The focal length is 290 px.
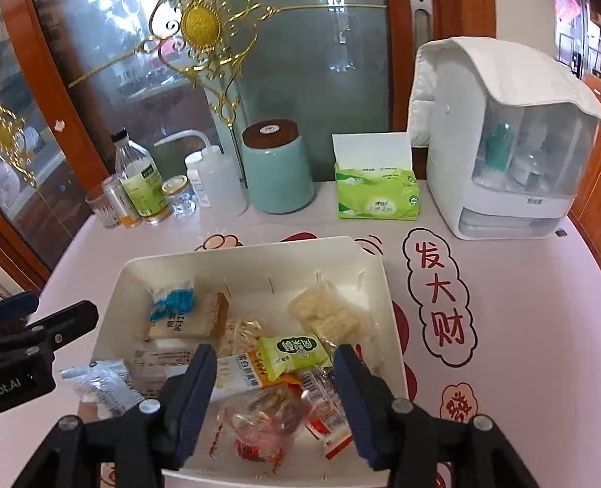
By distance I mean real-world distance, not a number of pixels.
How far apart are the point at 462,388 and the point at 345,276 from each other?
19.8 cm

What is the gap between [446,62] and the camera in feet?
0.948

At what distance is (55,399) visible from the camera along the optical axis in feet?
0.883

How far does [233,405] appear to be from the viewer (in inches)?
8.94

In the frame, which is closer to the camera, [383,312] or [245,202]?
[383,312]

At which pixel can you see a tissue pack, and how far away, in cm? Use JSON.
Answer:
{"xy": [378, 197], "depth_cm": 41.6}

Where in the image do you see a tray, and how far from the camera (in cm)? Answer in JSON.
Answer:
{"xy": [390, 328], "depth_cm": 24.2}

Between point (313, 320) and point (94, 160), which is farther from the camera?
point (94, 160)

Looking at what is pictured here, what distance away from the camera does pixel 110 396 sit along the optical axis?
0.194 m

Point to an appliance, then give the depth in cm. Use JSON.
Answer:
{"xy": [504, 141], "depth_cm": 28.8}

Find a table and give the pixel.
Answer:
[532, 375]

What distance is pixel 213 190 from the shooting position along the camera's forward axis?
464mm

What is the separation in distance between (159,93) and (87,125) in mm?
194

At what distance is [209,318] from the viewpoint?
32.0 centimetres

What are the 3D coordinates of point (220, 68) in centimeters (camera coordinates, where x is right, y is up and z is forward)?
(-12.5, 30.0, 40.5)

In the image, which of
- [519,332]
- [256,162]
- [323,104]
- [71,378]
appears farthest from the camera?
[323,104]

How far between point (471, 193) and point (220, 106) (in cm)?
42.2

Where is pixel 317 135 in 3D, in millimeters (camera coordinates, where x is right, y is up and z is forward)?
(34, 204, 514)

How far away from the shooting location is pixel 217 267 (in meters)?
0.339

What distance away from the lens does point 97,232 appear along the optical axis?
0.536m

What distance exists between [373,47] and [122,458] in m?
0.537
